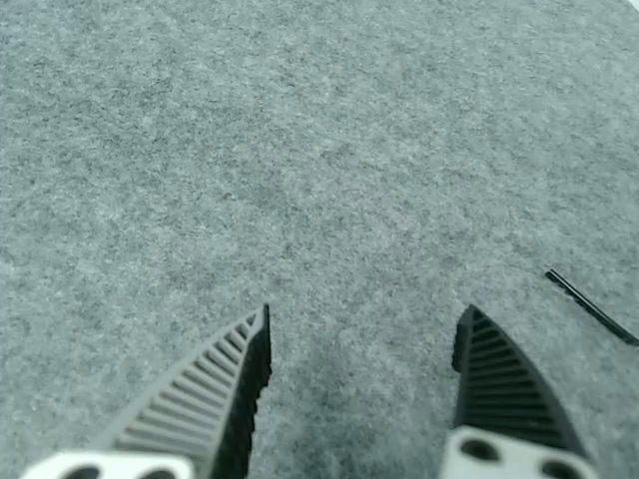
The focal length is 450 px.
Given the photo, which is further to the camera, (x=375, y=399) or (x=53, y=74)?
(x=53, y=74)

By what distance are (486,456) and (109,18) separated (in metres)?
0.290

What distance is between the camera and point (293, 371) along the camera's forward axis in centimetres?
17.5

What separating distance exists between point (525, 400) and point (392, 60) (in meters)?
0.239

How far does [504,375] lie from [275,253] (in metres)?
0.122

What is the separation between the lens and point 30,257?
0.601 ft

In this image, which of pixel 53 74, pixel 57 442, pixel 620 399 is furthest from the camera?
pixel 53 74

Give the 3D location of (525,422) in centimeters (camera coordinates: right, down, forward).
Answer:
(3.8, 3.3, 8.2)

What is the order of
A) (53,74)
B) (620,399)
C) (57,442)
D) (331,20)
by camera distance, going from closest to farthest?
(57,442)
(620,399)
(53,74)
(331,20)

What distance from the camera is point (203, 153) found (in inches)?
8.77

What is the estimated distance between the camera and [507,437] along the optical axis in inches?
3.08

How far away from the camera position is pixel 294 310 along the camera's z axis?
18.8cm

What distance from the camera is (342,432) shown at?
167 millimetres

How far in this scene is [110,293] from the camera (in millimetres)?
180

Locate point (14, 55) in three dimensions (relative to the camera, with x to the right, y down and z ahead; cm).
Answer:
(-16.1, -9.8, 23.8)

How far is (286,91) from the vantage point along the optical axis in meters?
0.252

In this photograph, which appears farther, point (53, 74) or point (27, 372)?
point (53, 74)

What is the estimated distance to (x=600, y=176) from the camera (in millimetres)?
255

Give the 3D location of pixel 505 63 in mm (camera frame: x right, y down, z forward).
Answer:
(123, -115, 295)

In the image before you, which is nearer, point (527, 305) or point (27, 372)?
point (27, 372)

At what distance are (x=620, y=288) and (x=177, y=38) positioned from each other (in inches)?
10.66

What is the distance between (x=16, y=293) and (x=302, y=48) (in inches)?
7.87

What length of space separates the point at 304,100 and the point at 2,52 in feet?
0.532
